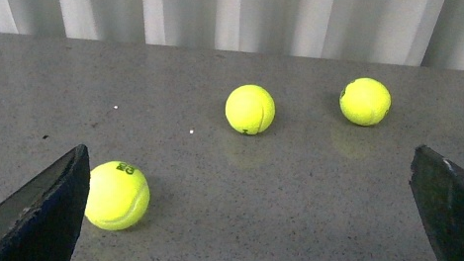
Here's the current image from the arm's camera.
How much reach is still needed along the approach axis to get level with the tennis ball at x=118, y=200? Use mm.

191 millimeters

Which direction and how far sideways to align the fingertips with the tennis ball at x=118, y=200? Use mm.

Left: 97 millimeters

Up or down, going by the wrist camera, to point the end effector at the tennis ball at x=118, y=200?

Down

